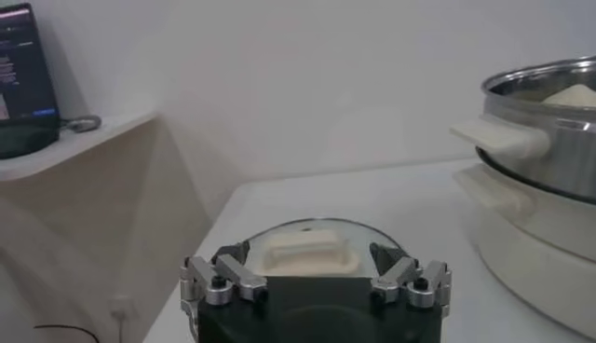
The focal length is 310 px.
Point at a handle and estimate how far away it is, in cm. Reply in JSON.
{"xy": [516, 141], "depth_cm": 25.2}
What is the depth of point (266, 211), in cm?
60.8
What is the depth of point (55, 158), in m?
0.47
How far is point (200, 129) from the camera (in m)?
0.73
